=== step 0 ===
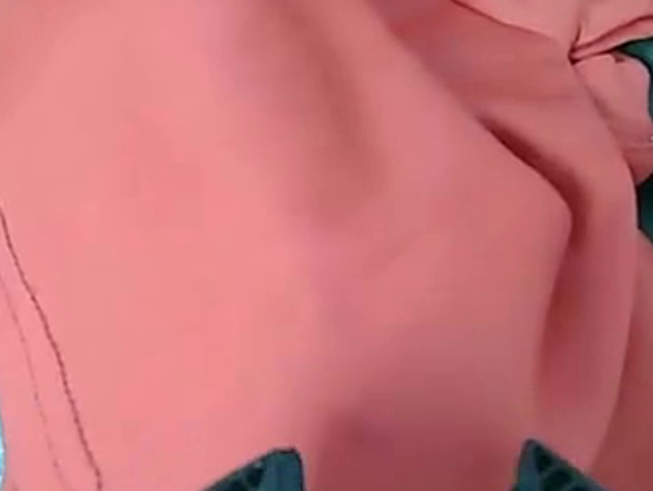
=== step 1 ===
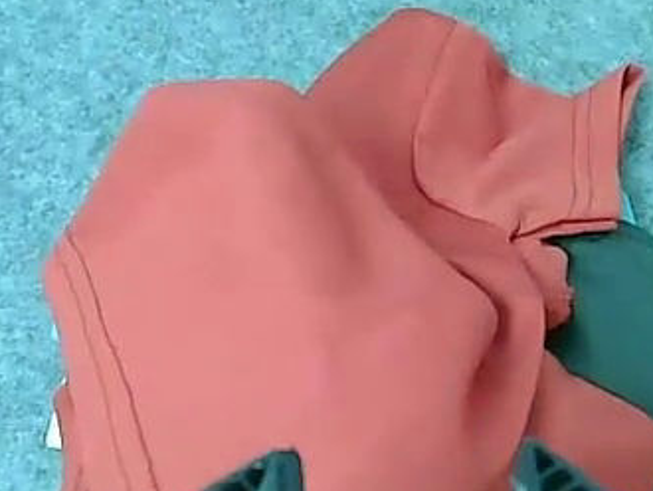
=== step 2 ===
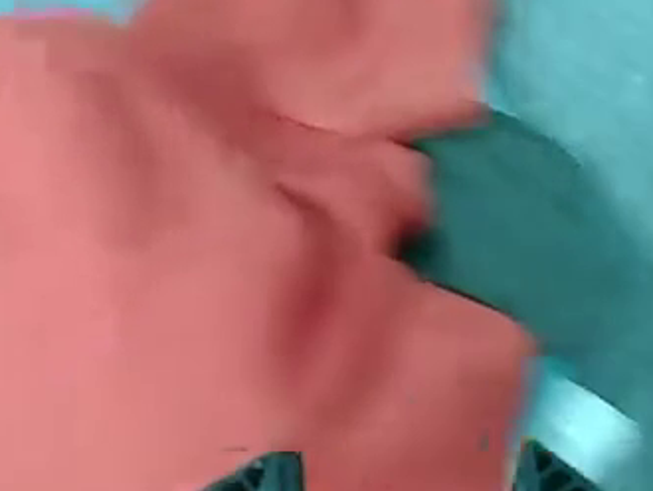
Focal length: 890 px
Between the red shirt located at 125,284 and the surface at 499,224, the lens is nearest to the red shirt located at 125,284.
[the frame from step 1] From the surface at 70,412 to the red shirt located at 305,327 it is 8.1 centimeters.
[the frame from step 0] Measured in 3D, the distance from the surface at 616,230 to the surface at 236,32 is 7.6 centimeters.
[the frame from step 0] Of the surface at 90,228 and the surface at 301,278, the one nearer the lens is the surface at 301,278.
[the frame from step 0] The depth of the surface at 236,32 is 16.1 centimeters.
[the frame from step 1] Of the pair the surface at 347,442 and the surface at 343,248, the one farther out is the surface at 343,248.
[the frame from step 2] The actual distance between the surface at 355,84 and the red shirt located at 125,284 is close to 12.2 centimeters.
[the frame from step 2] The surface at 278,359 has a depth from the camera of 17.6 centimeters.
